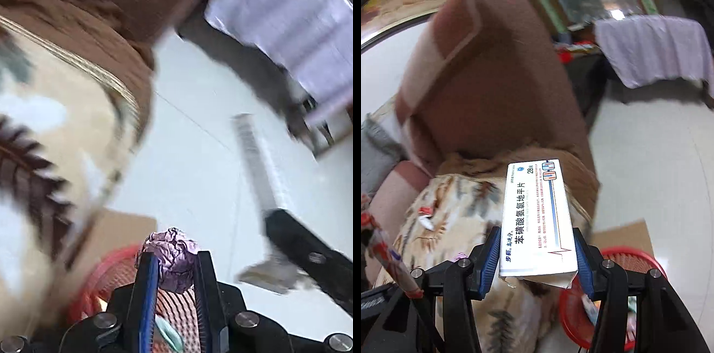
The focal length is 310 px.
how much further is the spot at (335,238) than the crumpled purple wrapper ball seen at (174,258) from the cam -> 1.32 m
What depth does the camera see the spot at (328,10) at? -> 1.18 m
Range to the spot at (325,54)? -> 1.35 m
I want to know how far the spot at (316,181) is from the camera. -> 1.61 m
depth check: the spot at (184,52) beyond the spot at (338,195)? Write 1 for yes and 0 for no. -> 0
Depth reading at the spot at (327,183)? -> 1.70 m
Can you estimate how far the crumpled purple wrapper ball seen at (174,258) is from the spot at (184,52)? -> 1.42 m
